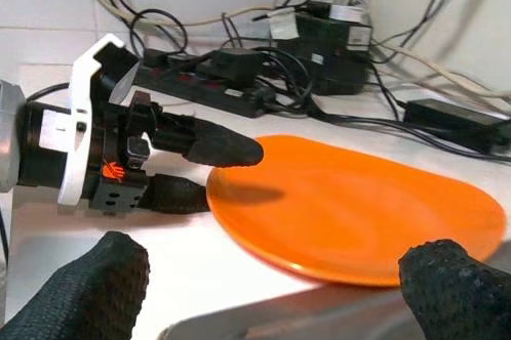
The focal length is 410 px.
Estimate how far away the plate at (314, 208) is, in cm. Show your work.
Actual size ~ 20.0 cm
Endpoints: (209, 181), (489, 255)
Size in the image = sqrt((489 - 209)**2 + (255 - 181)**2) = 290 px
Distance = focal length * actual size / size in the image = 410 * 20.0 / 290 = 28.3 cm
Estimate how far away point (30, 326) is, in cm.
6.3
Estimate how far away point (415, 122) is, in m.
0.55
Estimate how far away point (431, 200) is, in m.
0.34
